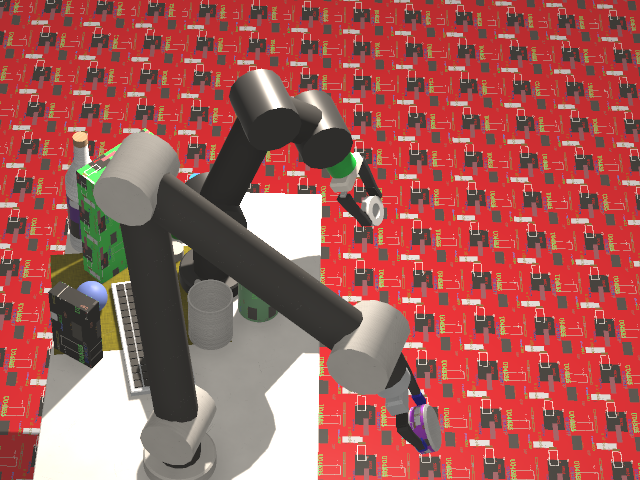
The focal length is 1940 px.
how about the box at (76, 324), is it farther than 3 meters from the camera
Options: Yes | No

Yes

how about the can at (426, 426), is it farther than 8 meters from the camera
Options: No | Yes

No

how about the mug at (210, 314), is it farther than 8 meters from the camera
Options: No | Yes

No

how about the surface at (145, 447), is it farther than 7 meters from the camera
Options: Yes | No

No

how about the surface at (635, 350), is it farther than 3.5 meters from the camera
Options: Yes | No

Yes

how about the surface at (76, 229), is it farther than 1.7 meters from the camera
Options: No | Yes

Yes

